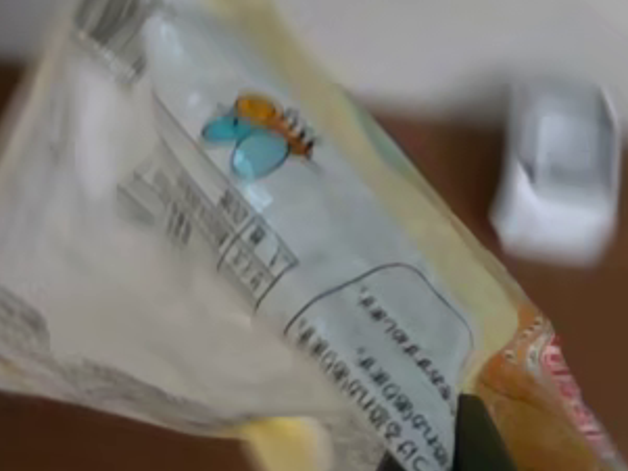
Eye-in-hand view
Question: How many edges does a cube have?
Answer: A cube has twelve edges.

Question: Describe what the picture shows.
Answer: A shiny, mostly pale packet with printed writing, a cartoon insect and an orange and red part fills much of the view, with a blurry white object behind it on a brown surface.

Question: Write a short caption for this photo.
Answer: A crinkled plastic packet with a cartoon bee is seen up close above a brown surface.

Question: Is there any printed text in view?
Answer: Yes, there is.

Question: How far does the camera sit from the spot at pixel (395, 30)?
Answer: 55.8 centimeters

